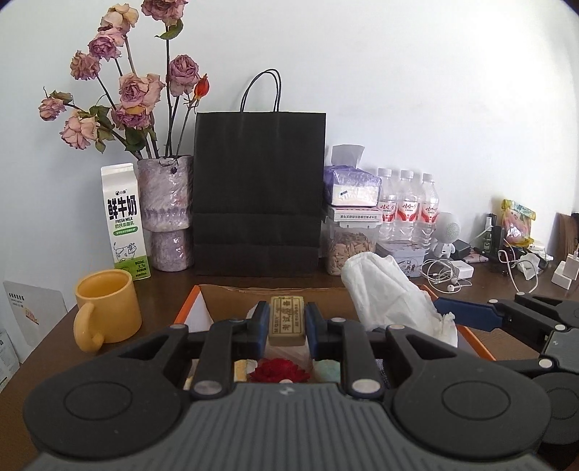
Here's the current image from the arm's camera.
### What distance separates the spot at pixel x=456, y=283 from the red flower @ x=280, y=371, in cm?
46.6

### What depth would a depth sensor at the camera report for the open box @ x=188, y=306, in cm?
30.0

### Seen from the camera, which is farther off, the spot at pixel x=269, y=272 or the table @ x=163, y=290?
spot at pixel x=269, y=272

### Is the red flower @ x=280, y=371 at less than 20 centimetres from the camera?
nope

### Please report the distance between the lens and the yellow mug @ x=109, y=306. [cm]
29.1

### Seen from the camera, which is farther off, the spot at pixel x=424, y=107 or the eraser @ x=287, y=320?
spot at pixel x=424, y=107

### Length of the straight line joining the table @ x=163, y=290 and the yellow mug @ x=109, y=306, in cm?
17.4

